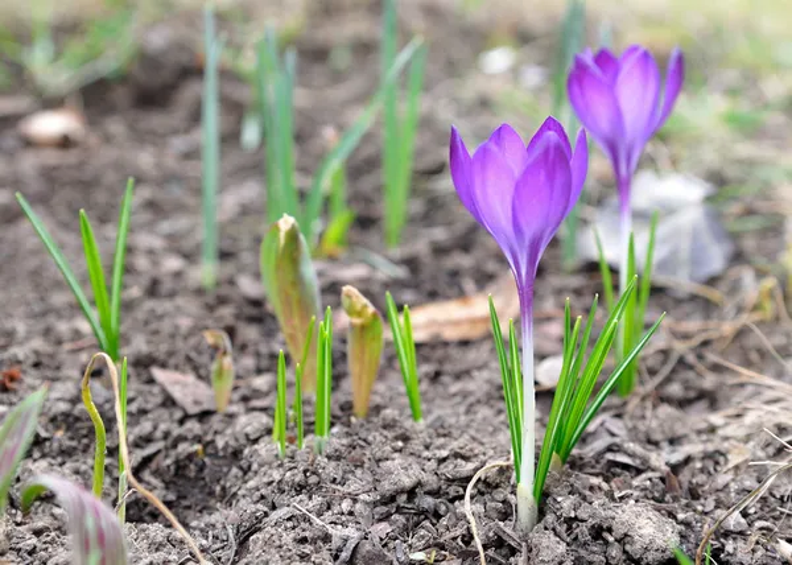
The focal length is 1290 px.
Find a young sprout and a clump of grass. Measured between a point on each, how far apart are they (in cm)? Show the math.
Young sprout: at (211, 149), depth ≈ 53.8 cm
Clump of grass: at (566, 395), depth ≈ 37.7 cm
Gap across the image ≈ 15.4 cm
Depth gap = 53.8 - 37.7 = 16.1 cm
Straight-line distance = sqrt(gap across the image^2 + depth gap^2) = sqrt(15.4^2 + 16.1^2) = 22.3 cm
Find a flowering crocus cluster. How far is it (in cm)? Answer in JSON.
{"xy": [522, 229], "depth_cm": 35.7}
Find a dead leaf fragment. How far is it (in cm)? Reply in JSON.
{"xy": [53, 127], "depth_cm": 69.6}
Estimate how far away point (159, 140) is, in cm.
73.3
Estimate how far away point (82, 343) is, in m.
0.499
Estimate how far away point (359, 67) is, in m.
0.829
